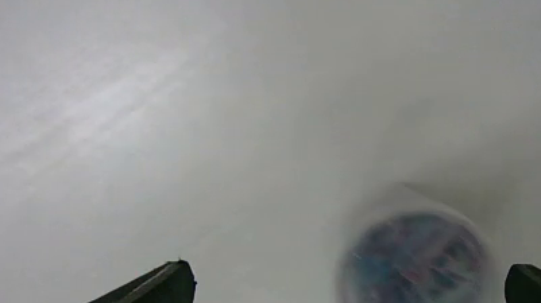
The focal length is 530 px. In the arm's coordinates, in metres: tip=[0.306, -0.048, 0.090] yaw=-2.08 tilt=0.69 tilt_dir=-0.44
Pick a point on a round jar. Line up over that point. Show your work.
Round jar: at (412, 288)
Going straight down, the gripper lands at: (360, 214)
Gap right in the image ≈ 0.022 m
Gap up in the image ≈ -0.022 m
Image right, in the arm's axes = (cos(yaw), sin(yaw)) = (cos(-2.08), sin(-2.08)) = (-0.487, -0.873)
Image up, in the arm's axes = (-sin(yaw), cos(yaw)) = (0.873, -0.487)
Move = gap right · image right + gap up · image up = 0.022 · (-0.487, -0.873) + (-0.022) · (0.873, -0.487) = (-0.030, -0.008) m
Target = tip + move = (0.306, -0.048) + (-0.030, -0.008) = (0.276, -0.056) m
Distance to move = √((-0.030)² + (-0.008)²) = 0.031 m
Already lined up (within 0.02 m)? 0.031 ≥ 0.02, so no
